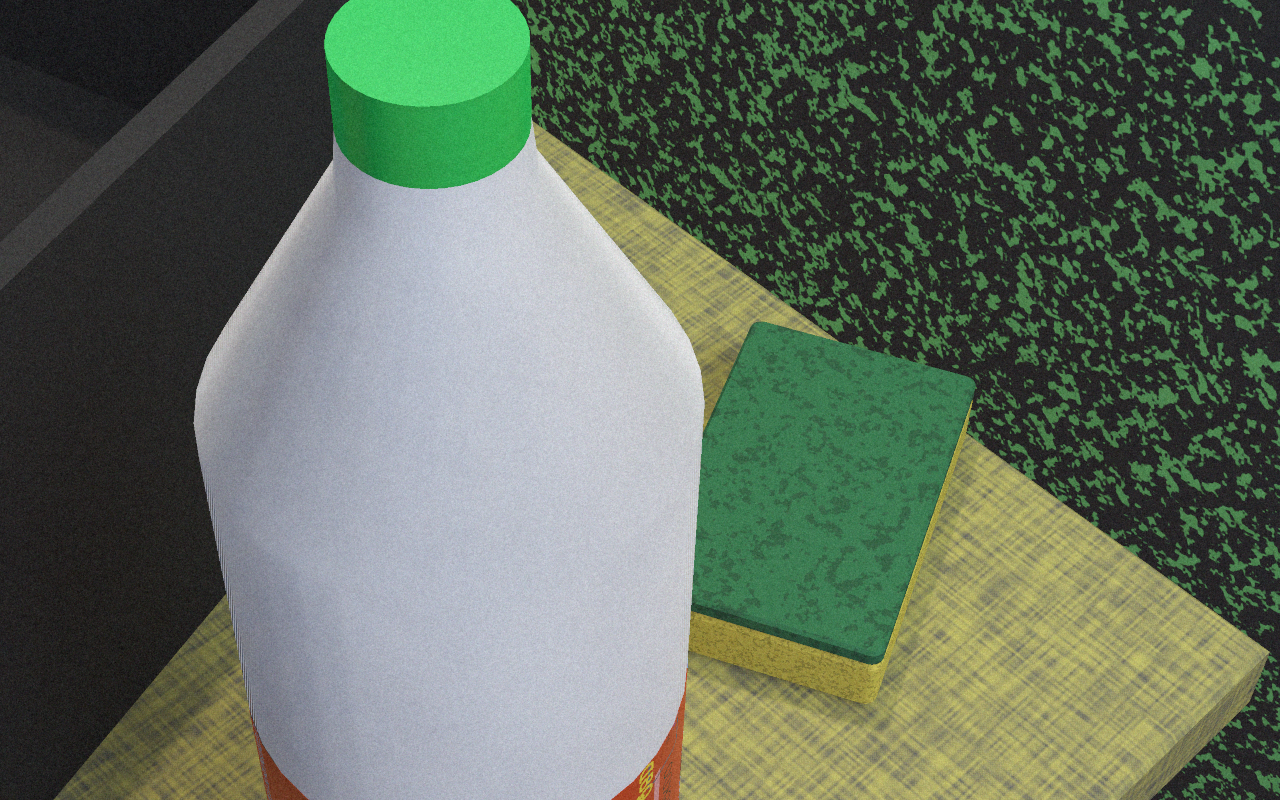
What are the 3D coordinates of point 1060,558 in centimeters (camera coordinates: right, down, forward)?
(12.6, 4.7, 65.0)

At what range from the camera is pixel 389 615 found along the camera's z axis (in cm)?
35.1

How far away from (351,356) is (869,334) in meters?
0.602

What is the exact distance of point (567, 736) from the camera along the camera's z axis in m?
0.386

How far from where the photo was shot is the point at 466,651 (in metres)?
0.358

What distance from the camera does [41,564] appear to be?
1.760 feet

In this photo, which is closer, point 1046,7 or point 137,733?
point 137,733

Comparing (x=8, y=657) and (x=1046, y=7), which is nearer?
(x=8, y=657)

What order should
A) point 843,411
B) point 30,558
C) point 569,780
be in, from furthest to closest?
1. point 843,411
2. point 30,558
3. point 569,780

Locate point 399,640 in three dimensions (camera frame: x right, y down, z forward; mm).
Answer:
(-39, 39, 356)

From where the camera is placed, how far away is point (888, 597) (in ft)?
1.989

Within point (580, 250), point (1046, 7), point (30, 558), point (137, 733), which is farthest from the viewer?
point (1046, 7)

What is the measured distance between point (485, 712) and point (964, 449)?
13.12 inches

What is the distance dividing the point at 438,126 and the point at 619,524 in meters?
0.078

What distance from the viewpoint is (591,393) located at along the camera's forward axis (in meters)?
0.346

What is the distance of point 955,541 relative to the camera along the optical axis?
65.3cm

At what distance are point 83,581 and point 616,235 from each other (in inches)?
9.72

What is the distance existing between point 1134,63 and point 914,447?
0.569ft

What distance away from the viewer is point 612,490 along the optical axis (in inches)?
13.87

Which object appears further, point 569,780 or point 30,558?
point 30,558

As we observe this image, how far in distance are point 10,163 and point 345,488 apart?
0.452 meters

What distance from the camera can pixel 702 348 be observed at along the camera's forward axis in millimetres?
704

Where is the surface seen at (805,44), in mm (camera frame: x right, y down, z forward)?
(65, -139, 850)
